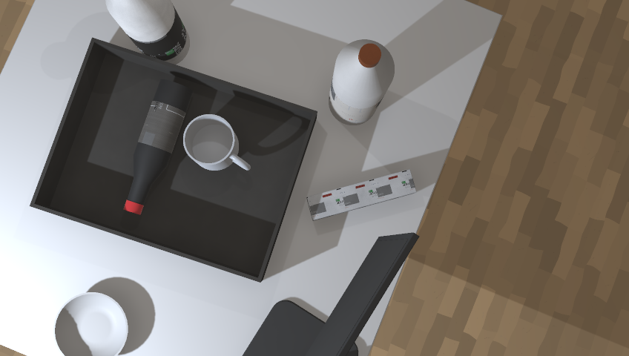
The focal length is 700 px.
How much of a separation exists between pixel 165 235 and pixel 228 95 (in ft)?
0.888

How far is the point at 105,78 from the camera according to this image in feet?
4.104

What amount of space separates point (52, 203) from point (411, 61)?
2.241 feet

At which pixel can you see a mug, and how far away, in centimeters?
(212, 143), 124.0 centimeters

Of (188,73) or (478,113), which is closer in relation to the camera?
(188,73)

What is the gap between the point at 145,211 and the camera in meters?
1.230

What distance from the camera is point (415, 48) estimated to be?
4.171ft

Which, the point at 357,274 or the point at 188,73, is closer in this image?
the point at 357,274

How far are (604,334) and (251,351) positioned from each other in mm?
1197

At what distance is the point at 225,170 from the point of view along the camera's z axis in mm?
1240

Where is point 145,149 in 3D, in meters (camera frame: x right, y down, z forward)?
(-0.285, -0.048, 1.181)

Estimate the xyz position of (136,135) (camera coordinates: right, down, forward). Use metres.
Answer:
(-0.314, -0.075, 1.242)

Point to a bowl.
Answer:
[90, 326]

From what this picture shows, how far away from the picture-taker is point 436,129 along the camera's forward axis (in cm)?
125.8

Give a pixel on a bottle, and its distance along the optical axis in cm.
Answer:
(360, 81), 99.5 cm

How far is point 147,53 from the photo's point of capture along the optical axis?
118.2cm

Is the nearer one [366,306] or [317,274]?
[366,306]

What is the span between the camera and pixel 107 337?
120.6 cm

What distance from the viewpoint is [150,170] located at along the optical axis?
1185 mm

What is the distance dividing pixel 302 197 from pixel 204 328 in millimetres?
282
